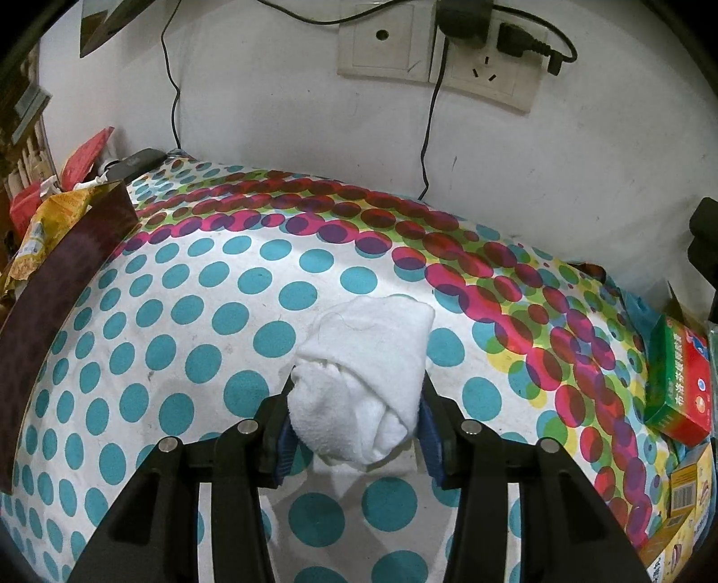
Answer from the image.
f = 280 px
More than 8.1 cm between the camera and the spot at (169, 324)? yes
Quick one: depth of the spot at (585, 221)? Use centimetres. Just the number. 18.2
Estimate the distance from the camera to the spot at (403, 281). Use centimetres. Just the number. 18.1
